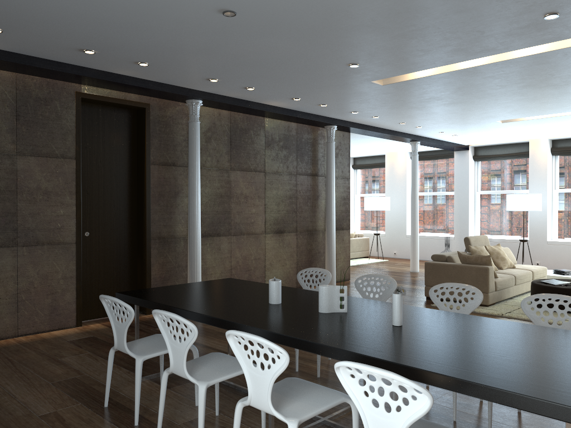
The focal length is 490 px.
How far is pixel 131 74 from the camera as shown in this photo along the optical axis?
230 inches

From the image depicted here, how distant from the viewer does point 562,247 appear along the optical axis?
36.2 ft

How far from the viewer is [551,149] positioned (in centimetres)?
1138

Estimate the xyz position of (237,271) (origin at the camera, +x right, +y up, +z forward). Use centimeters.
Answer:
(-75, -89, 767)

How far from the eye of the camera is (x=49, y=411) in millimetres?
3451

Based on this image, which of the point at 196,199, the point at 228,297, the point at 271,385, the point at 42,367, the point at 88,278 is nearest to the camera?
the point at 271,385

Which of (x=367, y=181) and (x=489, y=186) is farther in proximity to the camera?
(x=367, y=181)

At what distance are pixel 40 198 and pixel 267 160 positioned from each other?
11.8ft

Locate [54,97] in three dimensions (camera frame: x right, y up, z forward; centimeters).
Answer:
(-266, 135, 570)

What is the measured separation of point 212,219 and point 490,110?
4.78m

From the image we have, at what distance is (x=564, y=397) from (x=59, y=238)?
5387 mm

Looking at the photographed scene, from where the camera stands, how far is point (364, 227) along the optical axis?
15.2 m

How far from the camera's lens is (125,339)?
3.31 m

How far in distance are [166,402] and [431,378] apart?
2252 millimetres

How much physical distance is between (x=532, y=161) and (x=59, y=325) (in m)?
10.4

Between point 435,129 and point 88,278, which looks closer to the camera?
point 88,278

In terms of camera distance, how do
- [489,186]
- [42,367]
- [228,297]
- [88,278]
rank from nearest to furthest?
1. [228,297]
2. [42,367]
3. [88,278]
4. [489,186]

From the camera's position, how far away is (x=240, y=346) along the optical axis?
248cm

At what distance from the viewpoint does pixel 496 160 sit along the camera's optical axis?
1235cm

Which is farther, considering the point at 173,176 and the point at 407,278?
the point at 407,278

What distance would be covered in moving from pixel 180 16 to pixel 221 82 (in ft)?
6.99

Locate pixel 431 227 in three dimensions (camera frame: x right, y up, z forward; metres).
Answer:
(4.02, -0.38, 13.63)

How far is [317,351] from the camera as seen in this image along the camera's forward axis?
251cm
